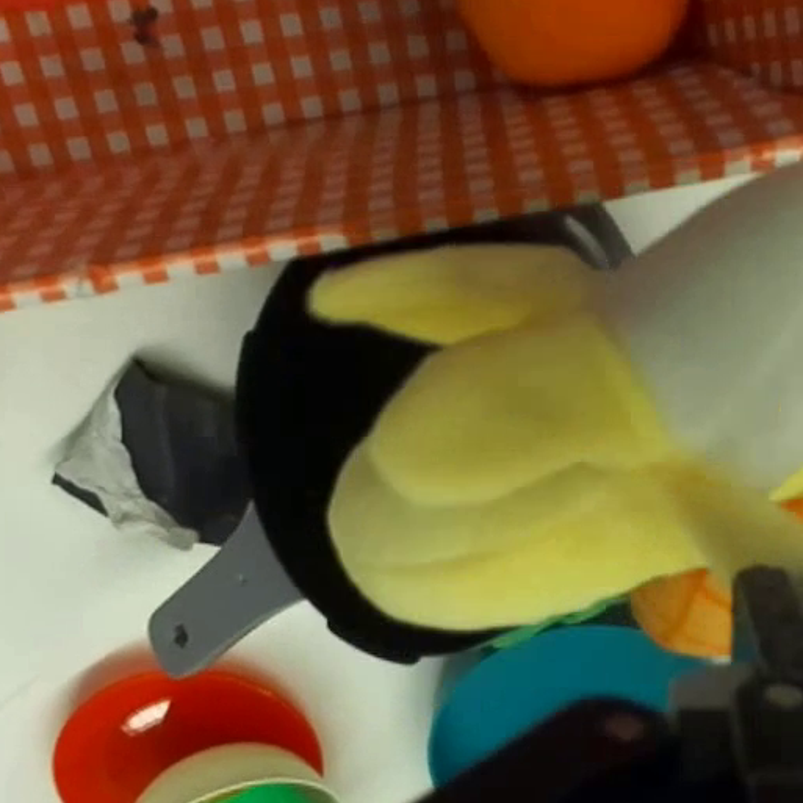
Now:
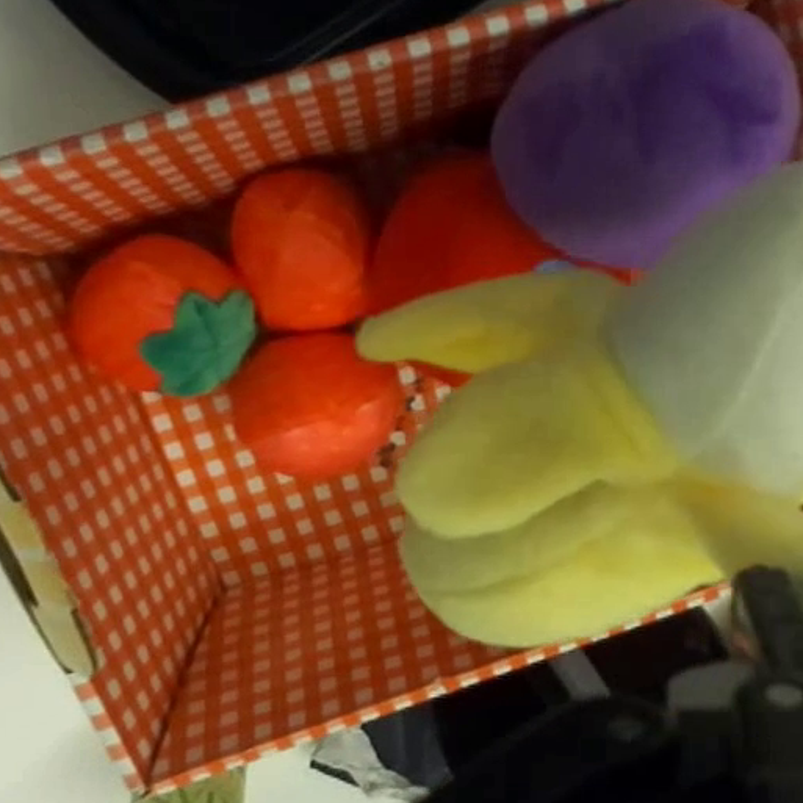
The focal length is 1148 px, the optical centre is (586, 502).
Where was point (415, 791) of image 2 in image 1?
[183, 534]
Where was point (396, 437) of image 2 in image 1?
[162, 5]
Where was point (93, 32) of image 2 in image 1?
out of view
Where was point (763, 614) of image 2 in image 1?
on the gripper
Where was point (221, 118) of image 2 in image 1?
out of view
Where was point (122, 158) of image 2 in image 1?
out of view
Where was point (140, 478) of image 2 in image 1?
out of view
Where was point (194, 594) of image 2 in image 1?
out of view
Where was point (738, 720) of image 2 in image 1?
on the gripper
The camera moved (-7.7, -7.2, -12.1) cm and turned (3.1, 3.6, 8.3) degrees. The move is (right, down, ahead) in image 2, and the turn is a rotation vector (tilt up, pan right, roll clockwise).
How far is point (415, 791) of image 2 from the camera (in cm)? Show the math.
Match in image 1: (183, 534)
Lens distortion: small
With the camera's turn undone = (183, 534) rotated by (-3.1, -3.6, -8.3) degrees = (112, 663)
Shift in x = 112 − 415 = -303 px
Pixels from centre = 112 − 586 = -474 px
Depth = (focal length × move right − pixels from centre × move ahead) / shift = (1148 × (-7.7) − (-474) × (-12.1)) / (-303) = (-8839.6 − 5735.4) / (-303) = -14575 / (-303) = 48.1 cm
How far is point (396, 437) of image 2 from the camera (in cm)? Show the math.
Match in image 1: (162, 5)
Lens distortion: small
With the camera's turn undone = (162, 5) rotated by (-3.1, -3.6, -8.3) degrees = (24, 136)
Shift in x = 24 − 396 = -372 px
Pixels from centre = 24 − 586 = -562 px
Depth = (focal length × move right − pixels from centre × move ahead) / shift = (1148 × (-7.7) − (-562) × (-12.1)) / (-372) = (-8839.6 − 6800.2) / (-372) = -15639.8 / (-372) = 42.0 cm
